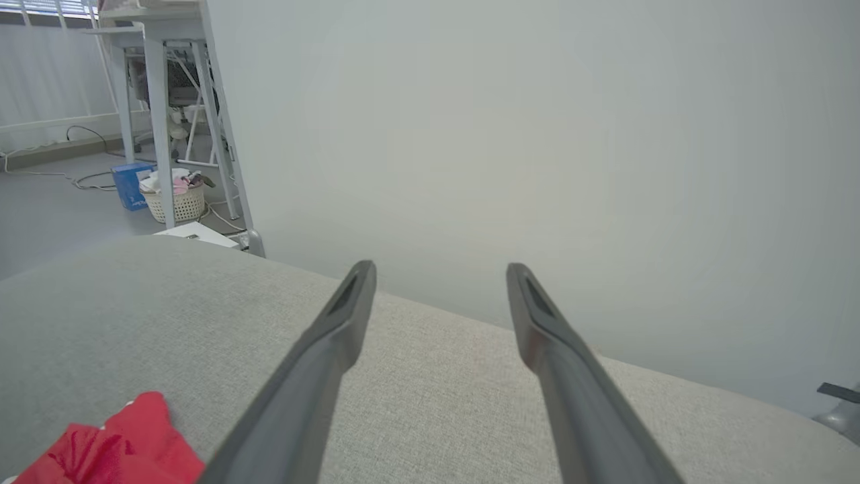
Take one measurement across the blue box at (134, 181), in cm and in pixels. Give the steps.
Real size ~ 21.7 cm
Endpoints: (130, 164), (141, 207)
Size in pixels = sqrt((141 - 130)**2 + (207 - 164)**2) = 44 px
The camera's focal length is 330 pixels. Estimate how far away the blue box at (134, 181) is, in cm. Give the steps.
Distance = focal length * real size / size in pixels = 330 * 21.7 / 44 = 162.8 cm
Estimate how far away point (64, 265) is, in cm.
48.2
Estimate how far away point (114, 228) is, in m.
1.416
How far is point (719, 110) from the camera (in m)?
0.369
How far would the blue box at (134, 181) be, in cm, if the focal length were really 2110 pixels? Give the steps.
Distance = focal length * real size / size in pixels = 2110 * 21.7 / 44 = 1040.6 cm
